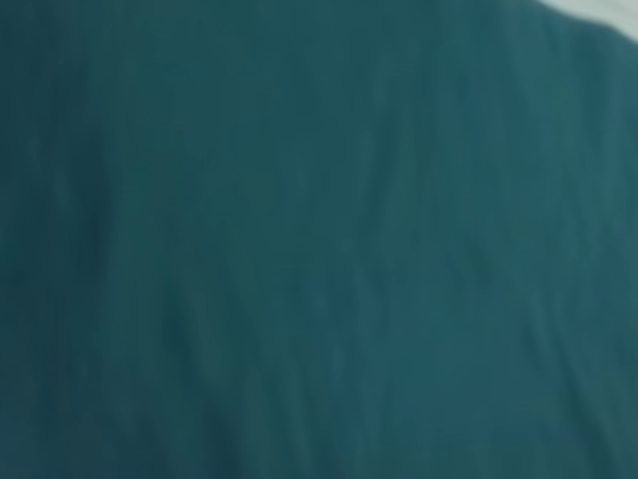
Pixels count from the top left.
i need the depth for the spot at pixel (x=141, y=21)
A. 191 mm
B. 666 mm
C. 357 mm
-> C.
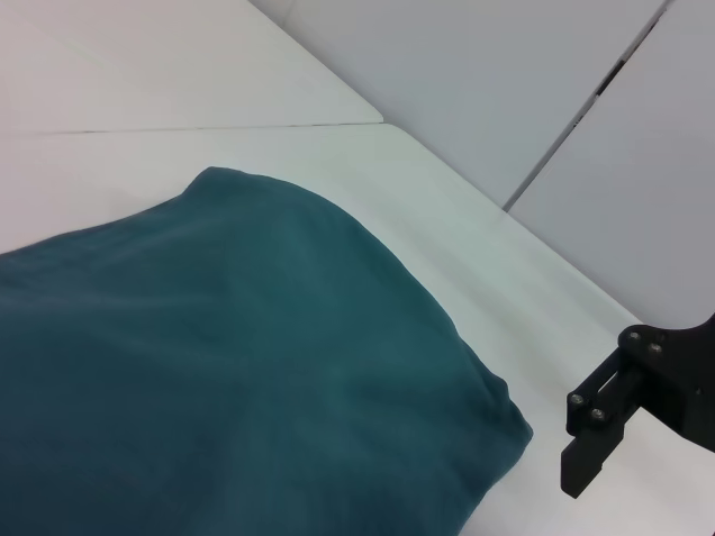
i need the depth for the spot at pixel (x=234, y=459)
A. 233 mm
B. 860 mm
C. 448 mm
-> A.
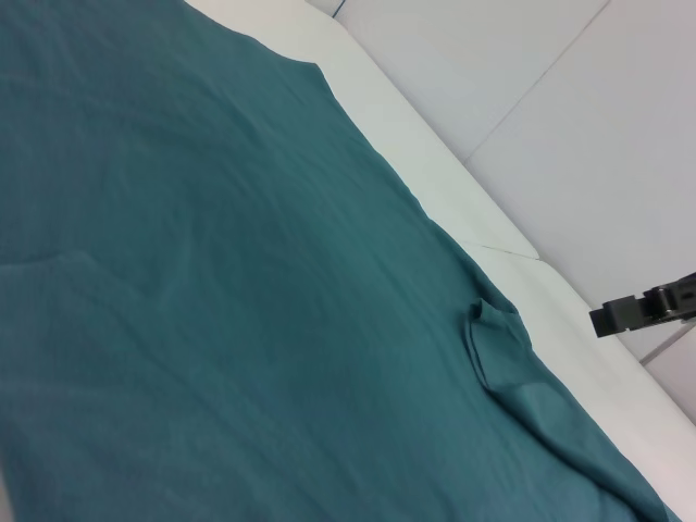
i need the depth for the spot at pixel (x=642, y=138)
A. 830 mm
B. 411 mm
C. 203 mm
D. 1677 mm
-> A.
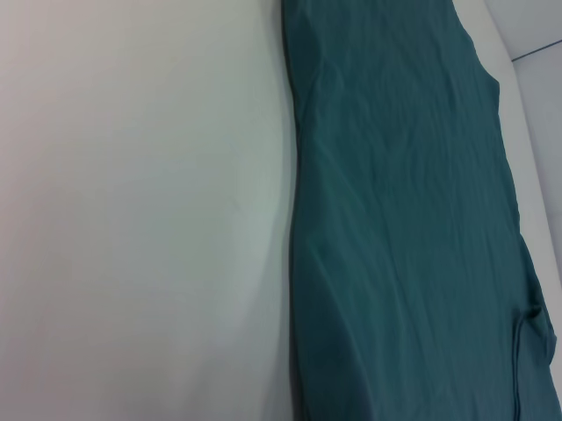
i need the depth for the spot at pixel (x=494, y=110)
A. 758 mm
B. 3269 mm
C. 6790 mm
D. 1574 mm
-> A.
